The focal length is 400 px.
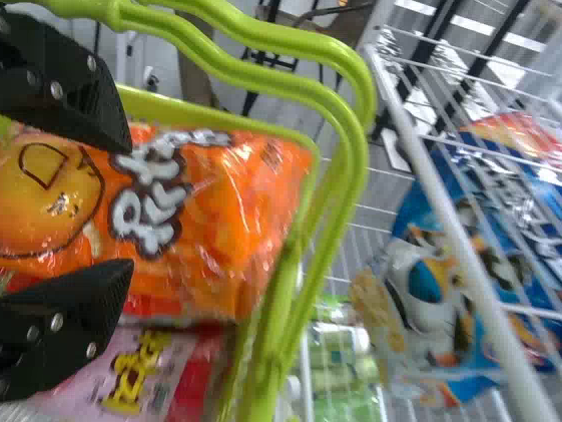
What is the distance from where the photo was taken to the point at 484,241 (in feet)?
1.315

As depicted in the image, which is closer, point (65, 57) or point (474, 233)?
point (65, 57)

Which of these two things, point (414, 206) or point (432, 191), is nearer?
point (432, 191)

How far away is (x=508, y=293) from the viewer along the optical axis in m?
0.368

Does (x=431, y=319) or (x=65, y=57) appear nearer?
(x=65, y=57)

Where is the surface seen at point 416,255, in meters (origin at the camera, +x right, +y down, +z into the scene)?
(0.155, 0.051, 0.458)

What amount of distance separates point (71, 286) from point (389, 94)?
1.016 ft

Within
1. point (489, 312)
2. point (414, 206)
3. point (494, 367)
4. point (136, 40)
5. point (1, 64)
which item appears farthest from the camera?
point (136, 40)

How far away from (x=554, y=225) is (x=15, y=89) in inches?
16.74

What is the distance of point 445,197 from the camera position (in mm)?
260

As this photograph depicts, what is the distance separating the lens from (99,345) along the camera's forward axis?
0.143 m

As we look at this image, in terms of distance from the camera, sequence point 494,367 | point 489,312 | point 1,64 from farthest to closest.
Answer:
point 494,367 > point 489,312 > point 1,64

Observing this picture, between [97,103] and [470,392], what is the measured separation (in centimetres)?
43.8

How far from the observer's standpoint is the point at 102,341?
0.145 meters

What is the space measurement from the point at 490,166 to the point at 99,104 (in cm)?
40.5

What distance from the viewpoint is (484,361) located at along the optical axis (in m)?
0.376

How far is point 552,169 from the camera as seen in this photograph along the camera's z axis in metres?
0.404

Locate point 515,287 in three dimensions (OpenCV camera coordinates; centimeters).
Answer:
(21.4, 7.0, 36.4)

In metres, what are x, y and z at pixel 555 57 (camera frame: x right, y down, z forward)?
(0.337, -0.189, 0.485)

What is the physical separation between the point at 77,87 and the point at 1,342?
82mm

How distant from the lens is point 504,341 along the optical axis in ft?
0.628

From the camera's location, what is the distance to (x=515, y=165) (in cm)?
41.6

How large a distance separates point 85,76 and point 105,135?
23mm
